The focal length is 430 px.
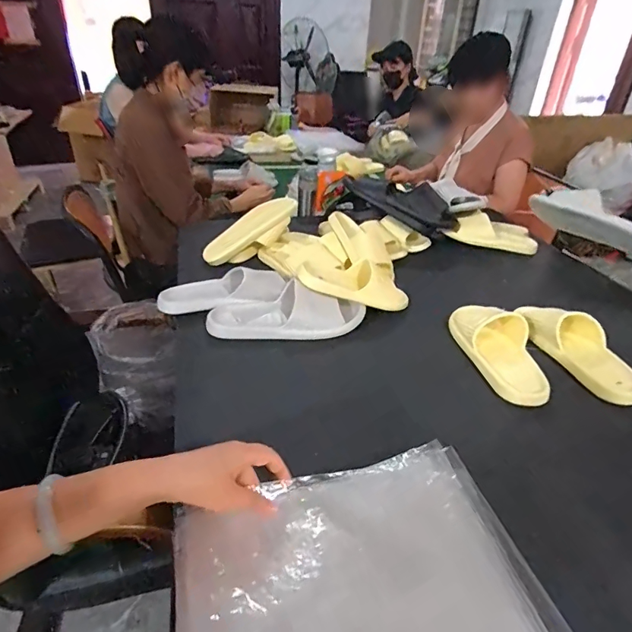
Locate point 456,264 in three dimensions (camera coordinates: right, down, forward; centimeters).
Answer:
(37.3, -13.6, 113.3)

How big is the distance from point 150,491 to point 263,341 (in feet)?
1.304

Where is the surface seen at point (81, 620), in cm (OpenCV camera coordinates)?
(-57.7, 75.1, 105.3)

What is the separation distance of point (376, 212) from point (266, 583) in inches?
38.22

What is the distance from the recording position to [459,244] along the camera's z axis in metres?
1.184

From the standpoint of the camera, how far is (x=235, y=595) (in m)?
0.380

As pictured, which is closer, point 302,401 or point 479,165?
point 302,401

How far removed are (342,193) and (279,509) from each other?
1.106 m

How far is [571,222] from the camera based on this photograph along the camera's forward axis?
1117 millimetres

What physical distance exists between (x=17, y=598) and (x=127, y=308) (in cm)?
61.1

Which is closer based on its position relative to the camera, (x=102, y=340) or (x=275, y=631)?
(x=275, y=631)

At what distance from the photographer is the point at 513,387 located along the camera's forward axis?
2.237ft

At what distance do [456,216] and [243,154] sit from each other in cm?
182.8

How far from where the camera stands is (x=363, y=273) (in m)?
0.870

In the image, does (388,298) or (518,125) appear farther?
(518,125)

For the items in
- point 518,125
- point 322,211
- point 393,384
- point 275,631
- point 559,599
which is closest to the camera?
point 275,631

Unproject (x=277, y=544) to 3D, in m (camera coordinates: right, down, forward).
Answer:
(-0.038, 0.226, 0.424)

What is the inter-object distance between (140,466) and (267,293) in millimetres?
471

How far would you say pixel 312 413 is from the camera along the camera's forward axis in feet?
2.665

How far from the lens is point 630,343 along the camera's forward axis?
3.273ft

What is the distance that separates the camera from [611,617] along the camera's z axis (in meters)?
0.431

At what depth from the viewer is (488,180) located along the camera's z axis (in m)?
1.713

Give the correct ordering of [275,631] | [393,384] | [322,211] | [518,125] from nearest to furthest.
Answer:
[275,631], [393,384], [322,211], [518,125]
